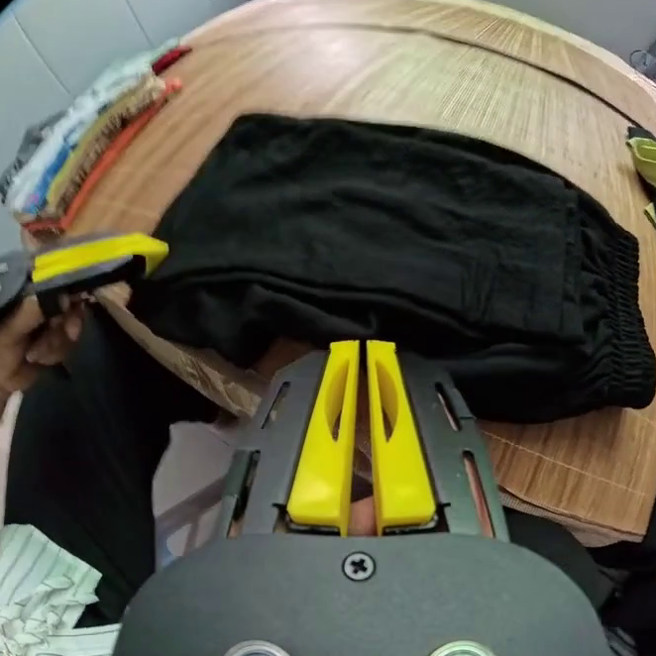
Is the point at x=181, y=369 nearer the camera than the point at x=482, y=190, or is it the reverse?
the point at x=482, y=190

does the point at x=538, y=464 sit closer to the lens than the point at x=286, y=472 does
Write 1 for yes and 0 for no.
0

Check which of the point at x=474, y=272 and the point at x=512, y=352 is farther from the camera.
the point at x=474, y=272

